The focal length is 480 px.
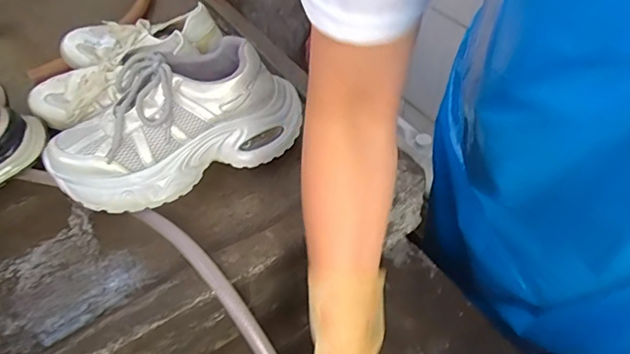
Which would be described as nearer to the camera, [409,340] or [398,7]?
[398,7]

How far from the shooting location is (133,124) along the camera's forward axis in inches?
19.19

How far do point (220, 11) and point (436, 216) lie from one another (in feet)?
1.549

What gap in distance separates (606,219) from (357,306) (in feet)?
0.635

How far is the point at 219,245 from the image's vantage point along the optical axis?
482 mm

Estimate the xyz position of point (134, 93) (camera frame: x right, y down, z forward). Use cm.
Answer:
(-18.9, -8.7, 49.9)

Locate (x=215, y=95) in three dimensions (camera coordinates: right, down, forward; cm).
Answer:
(-10.4, -8.5, 49.6)

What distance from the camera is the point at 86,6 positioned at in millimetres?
1026

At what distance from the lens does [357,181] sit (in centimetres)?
34.6

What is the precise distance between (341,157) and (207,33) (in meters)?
0.427

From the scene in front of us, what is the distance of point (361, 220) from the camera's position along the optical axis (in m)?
0.352

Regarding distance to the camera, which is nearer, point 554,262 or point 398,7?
point 398,7

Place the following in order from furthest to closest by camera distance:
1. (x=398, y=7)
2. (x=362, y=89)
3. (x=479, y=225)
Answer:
1. (x=479, y=225)
2. (x=362, y=89)
3. (x=398, y=7)

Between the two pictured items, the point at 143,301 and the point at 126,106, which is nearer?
the point at 143,301

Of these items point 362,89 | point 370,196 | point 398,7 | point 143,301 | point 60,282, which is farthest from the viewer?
point 60,282

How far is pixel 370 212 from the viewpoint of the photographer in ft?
1.172

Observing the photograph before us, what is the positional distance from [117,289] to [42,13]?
0.752m

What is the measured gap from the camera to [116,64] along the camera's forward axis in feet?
2.066

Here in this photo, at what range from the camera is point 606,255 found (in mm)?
380

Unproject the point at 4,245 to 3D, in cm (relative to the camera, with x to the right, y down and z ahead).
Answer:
(-37.3, 8.2, 57.1)

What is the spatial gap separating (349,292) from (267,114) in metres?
0.253

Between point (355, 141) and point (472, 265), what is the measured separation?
1.153 ft

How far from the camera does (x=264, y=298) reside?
0.484 metres
